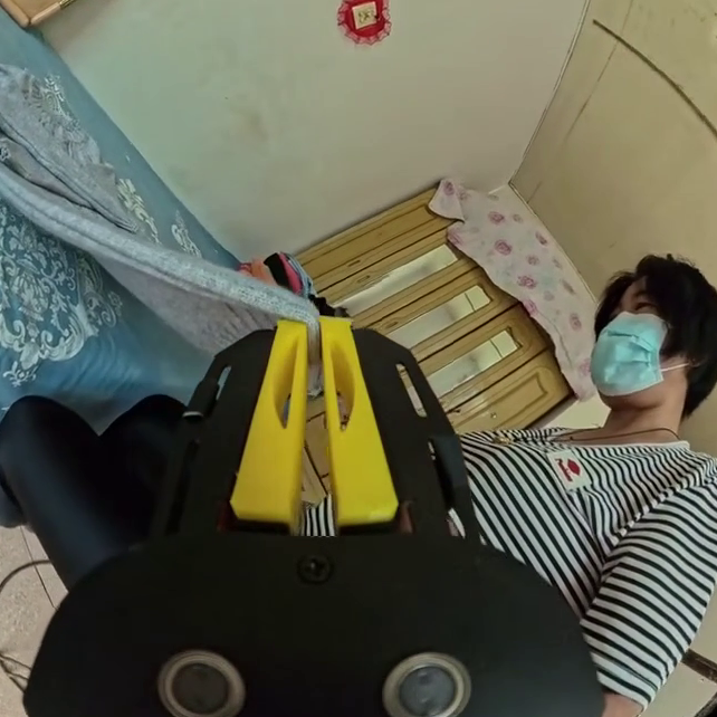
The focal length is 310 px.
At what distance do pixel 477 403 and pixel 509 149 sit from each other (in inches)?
81.16

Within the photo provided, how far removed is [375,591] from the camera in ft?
0.158

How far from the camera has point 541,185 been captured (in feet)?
7.523

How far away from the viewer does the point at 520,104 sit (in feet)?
5.205

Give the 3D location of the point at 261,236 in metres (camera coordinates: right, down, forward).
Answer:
(-0.582, -0.745, 1.751)

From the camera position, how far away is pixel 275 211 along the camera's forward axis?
1.602 m

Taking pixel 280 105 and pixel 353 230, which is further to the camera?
pixel 353 230

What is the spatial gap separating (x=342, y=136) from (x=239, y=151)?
54.0 cm

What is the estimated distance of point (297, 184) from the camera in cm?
149.3

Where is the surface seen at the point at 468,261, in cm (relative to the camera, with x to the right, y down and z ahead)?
(75.9, -63.5, 200.1)

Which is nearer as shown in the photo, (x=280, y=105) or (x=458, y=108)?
(x=280, y=105)

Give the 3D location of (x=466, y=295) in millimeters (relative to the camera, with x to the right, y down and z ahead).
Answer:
(717, -400, 1981)

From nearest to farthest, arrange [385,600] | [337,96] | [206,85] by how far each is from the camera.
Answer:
[385,600] < [206,85] < [337,96]

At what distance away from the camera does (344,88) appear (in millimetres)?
1052

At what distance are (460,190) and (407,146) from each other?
0.710 m

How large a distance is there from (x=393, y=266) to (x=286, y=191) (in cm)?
84.8

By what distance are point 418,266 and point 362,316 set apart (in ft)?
1.688

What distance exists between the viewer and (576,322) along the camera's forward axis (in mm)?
1778

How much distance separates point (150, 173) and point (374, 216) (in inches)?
62.20

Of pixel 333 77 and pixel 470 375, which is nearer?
pixel 333 77

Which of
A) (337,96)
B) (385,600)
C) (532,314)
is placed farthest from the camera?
(532,314)

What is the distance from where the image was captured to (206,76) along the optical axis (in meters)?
0.709

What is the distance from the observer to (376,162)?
1.625 metres
